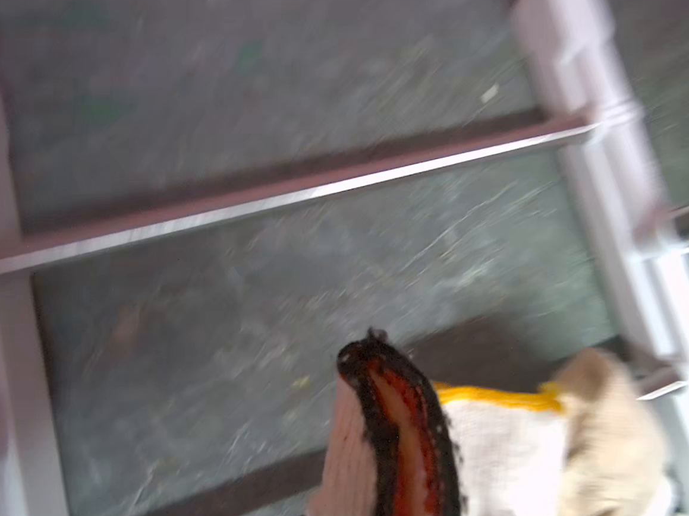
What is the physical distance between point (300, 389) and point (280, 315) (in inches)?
1.68

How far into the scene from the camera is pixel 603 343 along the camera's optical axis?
244mm

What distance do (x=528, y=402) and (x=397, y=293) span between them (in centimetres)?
10.0

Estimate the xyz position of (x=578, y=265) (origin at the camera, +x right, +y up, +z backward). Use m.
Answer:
(0.162, -0.005, -0.255)

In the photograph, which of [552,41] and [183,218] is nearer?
[183,218]

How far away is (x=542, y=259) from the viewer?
0.256m

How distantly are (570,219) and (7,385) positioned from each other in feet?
1.077

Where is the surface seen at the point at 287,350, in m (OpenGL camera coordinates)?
(-0.032, -0.052, -0.243)

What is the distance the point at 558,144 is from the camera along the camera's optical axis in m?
0.247

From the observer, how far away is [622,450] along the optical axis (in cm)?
17.1

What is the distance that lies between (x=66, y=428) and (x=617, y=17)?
1.501 feet

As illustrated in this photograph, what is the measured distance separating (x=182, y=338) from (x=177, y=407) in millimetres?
36

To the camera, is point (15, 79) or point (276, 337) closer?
point (276, 337)

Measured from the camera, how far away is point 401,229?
0.260 meters

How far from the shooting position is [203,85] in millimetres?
279

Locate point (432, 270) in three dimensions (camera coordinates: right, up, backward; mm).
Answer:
(58, -8, -255)

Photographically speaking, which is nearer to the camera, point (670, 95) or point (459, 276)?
point (459, 276)

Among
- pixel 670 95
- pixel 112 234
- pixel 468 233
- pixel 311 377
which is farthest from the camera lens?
pixel 670 95

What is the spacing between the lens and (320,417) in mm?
234

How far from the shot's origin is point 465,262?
25.6cm

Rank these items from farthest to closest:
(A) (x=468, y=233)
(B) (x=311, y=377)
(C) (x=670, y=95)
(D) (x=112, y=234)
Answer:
1. (C) (x=670, y=95)
2. (A) (x=468, y=233)
3. (B) (x=311, y=377)
4. (D) (x=112, y=234)

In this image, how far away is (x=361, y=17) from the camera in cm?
29.3

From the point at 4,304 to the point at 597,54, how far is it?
358mm
